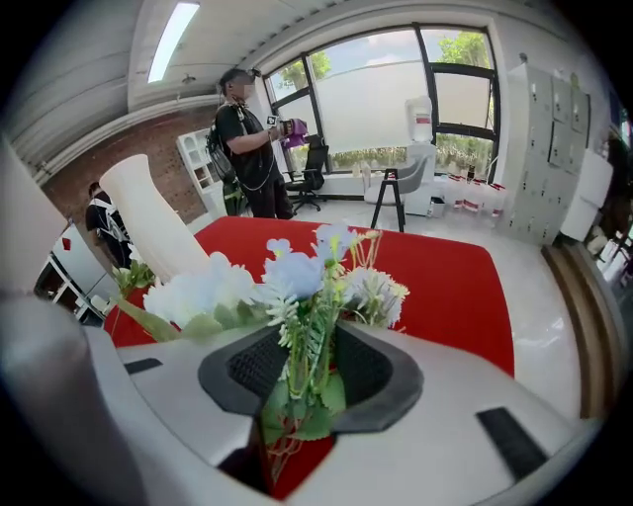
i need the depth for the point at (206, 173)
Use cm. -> Roughly 238.8 cm.
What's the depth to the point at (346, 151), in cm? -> I'd estimate 228.2 cm.
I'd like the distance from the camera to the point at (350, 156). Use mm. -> 2323 mm, roughly.
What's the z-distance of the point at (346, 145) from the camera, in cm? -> I'd estimate 221.2 cm.
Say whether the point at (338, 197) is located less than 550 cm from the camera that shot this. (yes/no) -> yes
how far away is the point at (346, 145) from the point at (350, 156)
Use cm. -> Around 19.9 cm, point to point.
